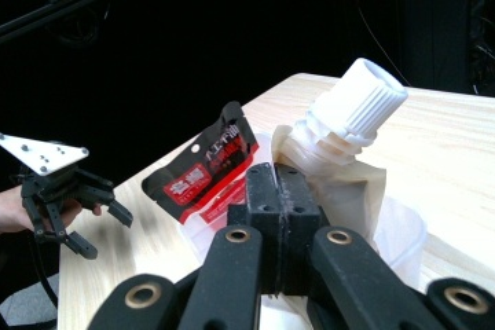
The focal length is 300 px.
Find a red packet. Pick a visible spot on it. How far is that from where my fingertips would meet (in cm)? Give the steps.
Where the fingertips would meet: pixel (265, 182), depth: about 11.2 cm
Red packet: pixel (208, 168), depth: about 28.5 cm
Ahead = object depth - fingertip depth = 28.5 - 11.2 = 17.3 cm
Right of the fingertips: about -4.1 cm
Down from the fingertips: about -0.3 cm
Distance = sqrt(ahead^2 + right^2 + down^2) = sqrt(17.3^2 + (-4.1)^2 + (-0.3)^2) = 17.8 cm
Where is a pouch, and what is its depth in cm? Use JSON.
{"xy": [343, 138], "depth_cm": 9.2}
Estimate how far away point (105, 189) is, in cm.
42.4
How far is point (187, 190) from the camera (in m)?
0.284
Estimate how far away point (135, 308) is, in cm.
5.1
